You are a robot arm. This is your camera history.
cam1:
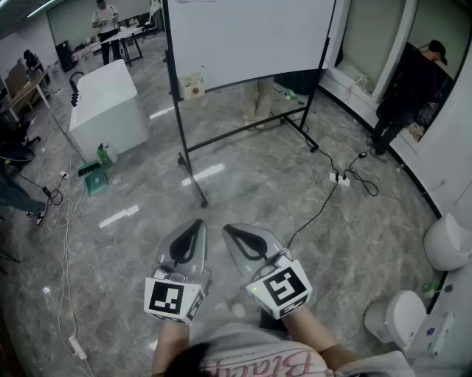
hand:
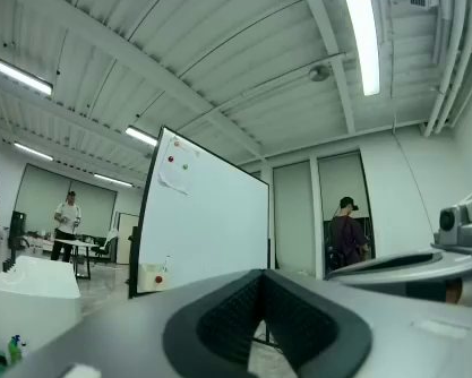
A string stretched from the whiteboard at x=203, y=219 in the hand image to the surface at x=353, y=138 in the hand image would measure 8.3 feet.
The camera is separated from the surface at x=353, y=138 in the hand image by 7.2 feet.
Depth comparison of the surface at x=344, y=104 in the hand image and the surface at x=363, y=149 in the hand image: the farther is the surface at x=363, y=149 in the hand image.
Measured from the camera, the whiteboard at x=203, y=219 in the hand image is 3.3 feet away.
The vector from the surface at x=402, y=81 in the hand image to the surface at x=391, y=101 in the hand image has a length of 1.1 feet.
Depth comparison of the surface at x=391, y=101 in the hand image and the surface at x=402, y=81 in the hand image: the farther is the surface at x=391, y=101 in the hand image.
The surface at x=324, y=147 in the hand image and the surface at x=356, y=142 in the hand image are 1.7 feet apart.
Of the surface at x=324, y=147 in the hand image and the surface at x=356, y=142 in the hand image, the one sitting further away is the surface at x=324, y=147 in the hand image.
